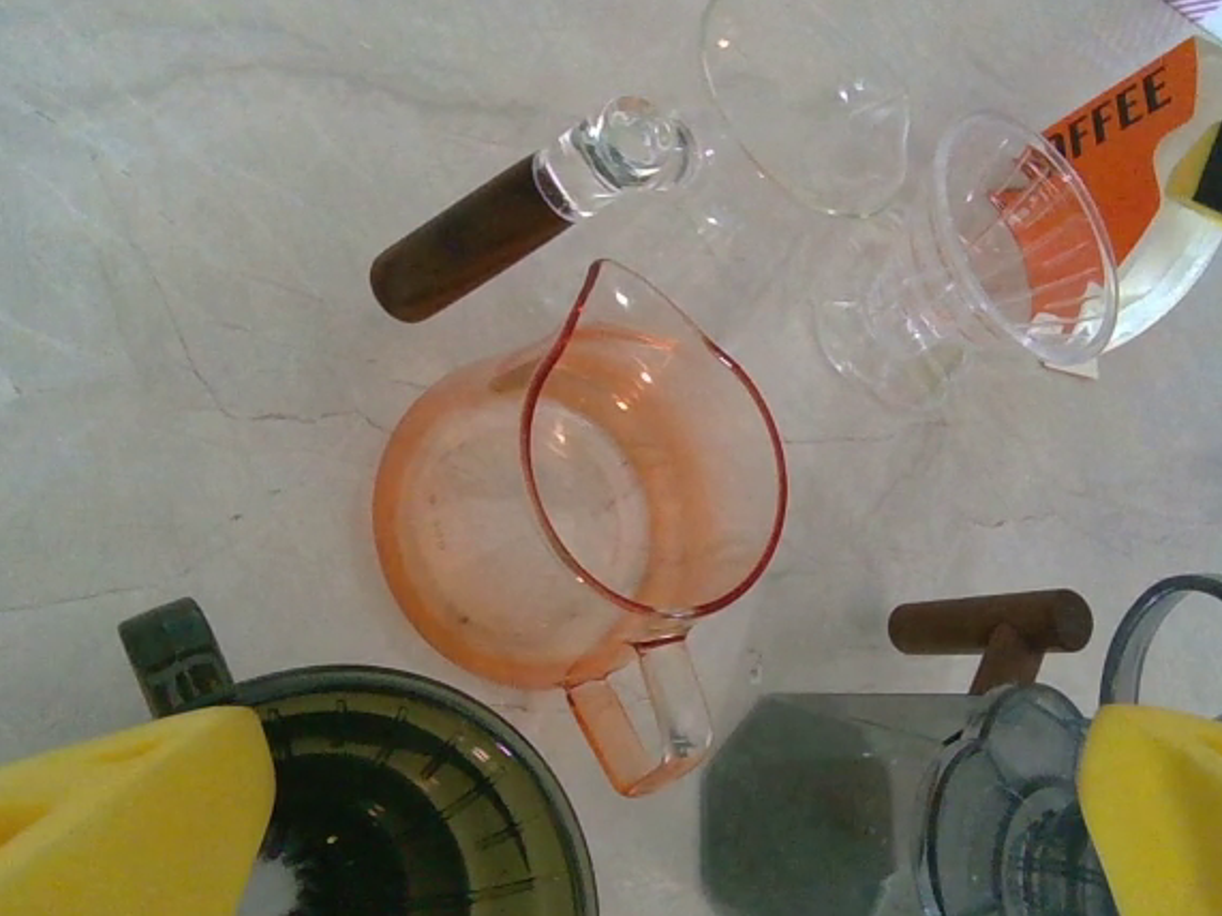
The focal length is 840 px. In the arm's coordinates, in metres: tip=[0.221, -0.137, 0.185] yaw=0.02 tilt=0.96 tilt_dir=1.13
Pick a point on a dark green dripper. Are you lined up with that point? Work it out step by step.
Dark green dripper: at (403, 831)
Going straight down, the gripper lands at: (408, 756)
Offset right in the picture ≈ 0.008 m
Offset up in the picture ≈ -0.016 m
Picture right, in the arm's axes = (cos(yaw), sin(yaw)) = (cos(0.02), sin(0.02)) = (1.000, 0.020)
Picture up, in the arm's axes = (-sin(yaw), cos(yaw)) = (-0.020, 1.000)
Move = offset right · picture right + offset up · picture up = 0.008 · (1.000, 0.020) + (-0.016) · (-0.020, 1.000) = (0.008, -0.016) m
New position = tip + move = (0.221, -0.137) + (0.008, -0.016) = (0.229, -0.153) m
Length of the move = √(0.008² + (-0.016)²) = 0.018 m
Lined up (within 0.02 m)? 0.018 < 0.02, so yes
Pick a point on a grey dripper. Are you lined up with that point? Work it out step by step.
Grey dripper: at (1002, 797)
Going straight down, the gripper lands at: (408, 756)
Offset right in the picture ≈ 0.139 m
Offset up in the picture ≈ -0.011 m
Picture right, in the arm's axes = (cos(yaw), sin(yaw)) = (cos(0.02), sin(0.02)) = (1.000, 0.020)
Picture up, in the arm's axes = (-sin(yaw), cos(yaw)) = (-0.020, 1.000)
Move = offset right · picture right + offset up · picture up = 0.139 · (1.000, 0.020) + (-0.011) · (-0.020, 1.000) = (0.139, -0.008) m
New position = tip + move = (0.221, -0.137) + (0.139, -0.008) = (0.360, -0.145) m
Length of the move = √(0.139² + (-0.008)²) = 0.139 m
Lined up (within 0.02 m)? 0.139 ≥ 0.02, so no
